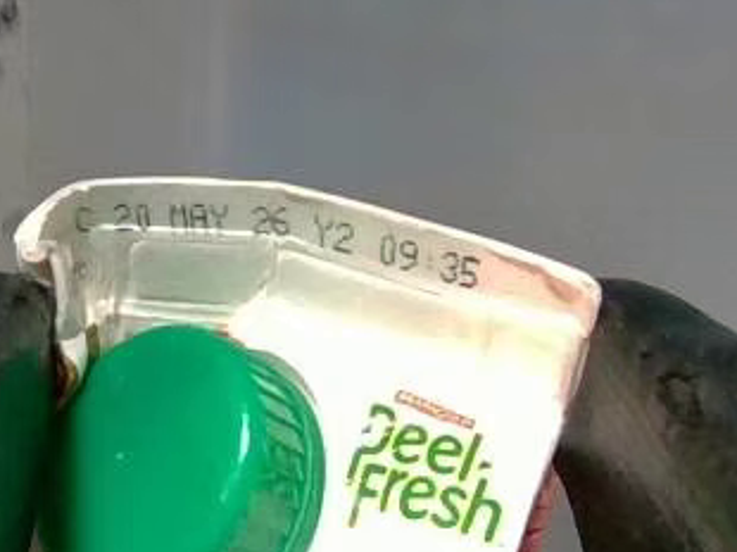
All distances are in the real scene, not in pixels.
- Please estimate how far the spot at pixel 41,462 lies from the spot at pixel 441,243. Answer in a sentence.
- Measured in 3D, the distance from the spot at pixel 41,462 to the spot at pixel 441,243 is 4.2 centimetres.
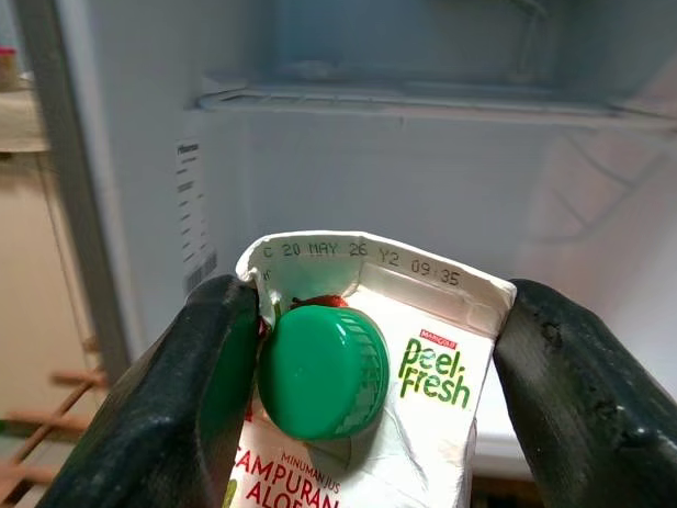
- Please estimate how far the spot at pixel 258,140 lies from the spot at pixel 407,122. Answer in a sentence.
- Measured in 3D, the distance from the spot at pixel 258,140 to the spot at pixel 407,122 is 13.5 centimetres.
